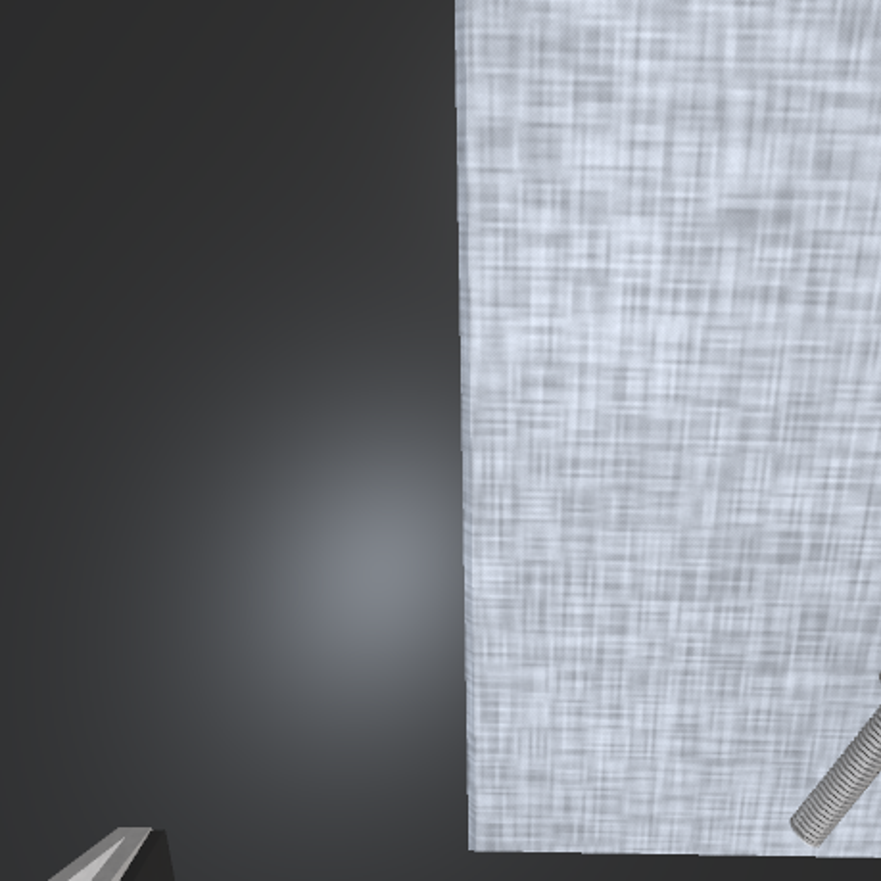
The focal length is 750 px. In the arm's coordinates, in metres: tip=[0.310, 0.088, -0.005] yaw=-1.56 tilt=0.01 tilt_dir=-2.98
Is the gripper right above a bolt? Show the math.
Bolt: pixel (878, 741)
Going straight down, the gripper lands at: (548, 543)
Offset right in the image: about 0.070 m
Offset up in the image: about -0.040 m
Image right, in the arm's axes = (cos(yaw), sin(yaw)) = (cos(-1.56), sin(-1.56)) = (0.011, -1.000)
Image up, in the arm's axes = (-sin(yaw), cos(yaw)) = (1.000, 0.011)
Move = offset right * image right + offset up * image up = 0.070 * (0.011, -1.000) + (-0.040) * (1.000, 0.011) = (-0.039, -0.070) m
Goal = tip + move = (0.310, 0.088) + (-0.039, -0.070) = (0.271, 0.018) m
Distance to move = sqrt((-0.039)^2 + (-0.070)^2) = 0.080 m
Lined up (within 0.02 m)? 0.080 >= 0.02, so no
